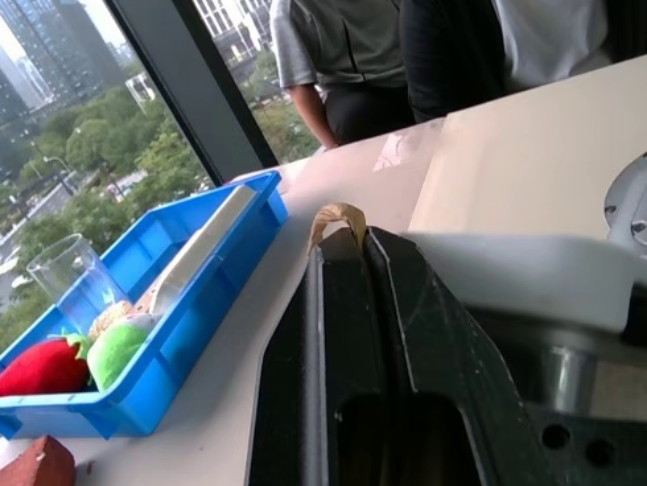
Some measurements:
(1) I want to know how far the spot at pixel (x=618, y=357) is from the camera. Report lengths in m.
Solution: 0.109 metres
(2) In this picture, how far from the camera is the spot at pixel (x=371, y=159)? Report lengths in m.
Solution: 0.712 metres
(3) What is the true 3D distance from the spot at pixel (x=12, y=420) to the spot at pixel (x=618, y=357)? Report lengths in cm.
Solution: 50.9 centimetres
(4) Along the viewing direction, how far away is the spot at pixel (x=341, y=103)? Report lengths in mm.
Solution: 1271 millimetres
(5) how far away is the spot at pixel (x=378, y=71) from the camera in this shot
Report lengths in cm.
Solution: 131.2 centimetres
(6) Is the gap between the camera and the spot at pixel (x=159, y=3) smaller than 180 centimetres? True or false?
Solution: true
